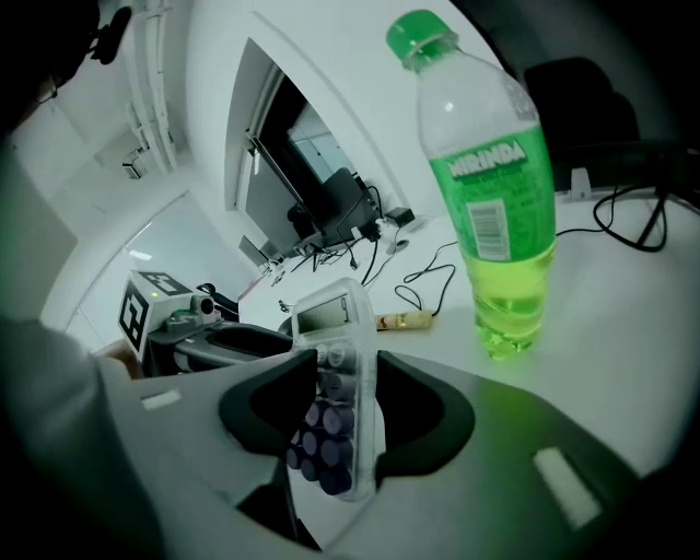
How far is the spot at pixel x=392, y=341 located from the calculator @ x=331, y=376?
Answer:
From the spot at pixel x=392, y=341 to the calculator @ x=331, y=376 it is 5.5 in.
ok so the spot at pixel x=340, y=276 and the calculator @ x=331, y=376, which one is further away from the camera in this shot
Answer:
Of the two, the spot at pixel x=340, y=276 and the calculator @ x=331, y=376, the farther is the spot at pixel x=340, y=276.
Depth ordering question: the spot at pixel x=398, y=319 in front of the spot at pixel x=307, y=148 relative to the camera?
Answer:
Yes
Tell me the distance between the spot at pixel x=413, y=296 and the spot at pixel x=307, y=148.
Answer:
In the real scene, the spot at pixel x=413, y=296 and the spot at pixel x=307, y=148 are separated by 41.3 in, point to point.
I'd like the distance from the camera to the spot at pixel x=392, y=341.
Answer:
The distance between the lens and the spot at pixel x=392, y=341 is 8.4 in.
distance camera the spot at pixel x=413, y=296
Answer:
The distance between the lens and the spot at pixel x=413, y=296 is 10.1 in.
